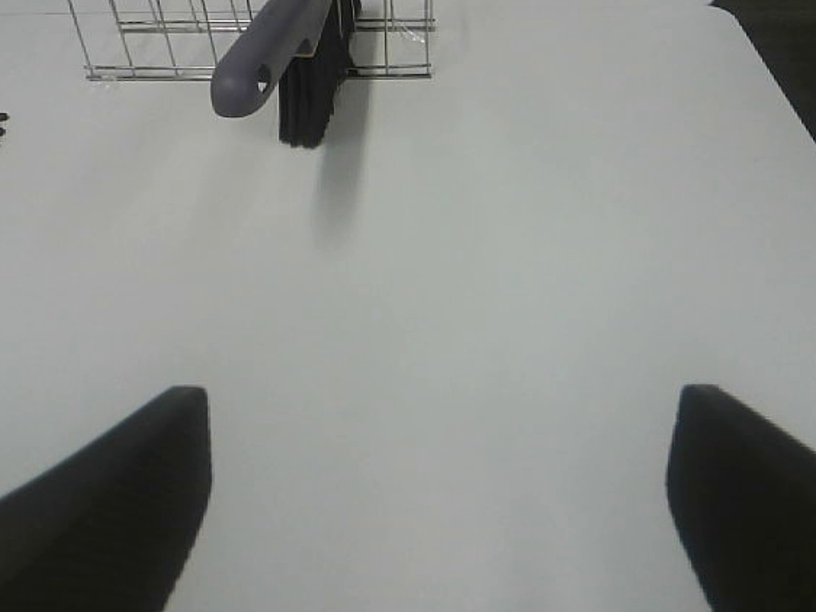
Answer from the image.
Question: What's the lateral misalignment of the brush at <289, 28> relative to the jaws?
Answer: 8.1 cm to the left to line up with the brush at <289, 28>.

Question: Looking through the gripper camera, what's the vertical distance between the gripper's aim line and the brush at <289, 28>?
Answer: Moving 4.0 cm up aligns it.

